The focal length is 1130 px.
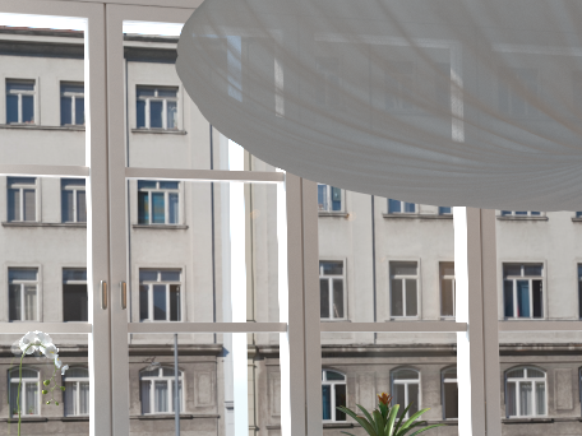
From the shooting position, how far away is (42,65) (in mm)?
59858

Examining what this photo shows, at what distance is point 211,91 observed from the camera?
1614 millimetres

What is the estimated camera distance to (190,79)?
1669mm

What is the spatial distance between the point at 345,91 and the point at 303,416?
263 centimetres

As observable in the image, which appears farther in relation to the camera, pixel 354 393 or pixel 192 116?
pixel 192 116

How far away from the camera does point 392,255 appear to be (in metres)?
54.4

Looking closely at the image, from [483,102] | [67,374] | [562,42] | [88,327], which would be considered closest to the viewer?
[562,42]

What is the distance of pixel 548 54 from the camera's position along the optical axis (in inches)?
50.1

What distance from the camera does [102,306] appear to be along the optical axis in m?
3.70

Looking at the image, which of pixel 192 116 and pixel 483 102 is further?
pixel 192 116

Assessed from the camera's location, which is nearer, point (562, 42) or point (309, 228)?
point (562, 42)

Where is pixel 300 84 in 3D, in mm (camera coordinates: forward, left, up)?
(1457, -10, 165)

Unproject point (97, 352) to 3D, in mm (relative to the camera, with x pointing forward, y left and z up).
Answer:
(3719, 646, -447)

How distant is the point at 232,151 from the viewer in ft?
96.9

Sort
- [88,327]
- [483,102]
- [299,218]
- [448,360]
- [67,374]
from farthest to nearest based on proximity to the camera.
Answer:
1. [67,374]
2. [448,360]
3. [299,218]
4. [88,327]
5. [483,102]

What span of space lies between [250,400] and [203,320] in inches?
216

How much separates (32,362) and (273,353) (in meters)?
13.1

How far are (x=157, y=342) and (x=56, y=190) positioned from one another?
9.67 metres

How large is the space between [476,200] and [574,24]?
725mm

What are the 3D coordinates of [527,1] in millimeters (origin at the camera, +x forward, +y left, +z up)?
(1201, -236, 214)

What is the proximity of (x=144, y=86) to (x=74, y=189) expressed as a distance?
647 centimetres

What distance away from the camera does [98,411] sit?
3.69m

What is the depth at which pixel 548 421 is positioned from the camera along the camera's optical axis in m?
51.2
